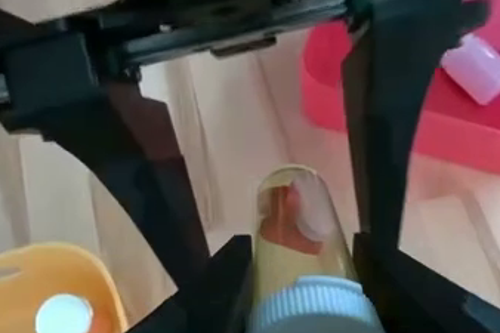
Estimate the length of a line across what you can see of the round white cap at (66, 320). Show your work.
Real size ≈ 2.7 cm
Opposite edges: (36, 320), (90, 320)
Size in the image = 90 - 36 = 54 px
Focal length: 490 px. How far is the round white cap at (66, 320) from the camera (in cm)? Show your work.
Distance = focal length * real size / size in the image = 490 * 2.7 / 54 = 24.5 cm
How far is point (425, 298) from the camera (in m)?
0.076
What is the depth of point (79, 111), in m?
0.116
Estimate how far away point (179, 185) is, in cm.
14.4
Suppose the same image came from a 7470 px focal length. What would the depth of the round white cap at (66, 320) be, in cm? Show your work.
Distance = focal length * real size / size in the image = 7470 * 2.7 / 54 = 373.5 cm
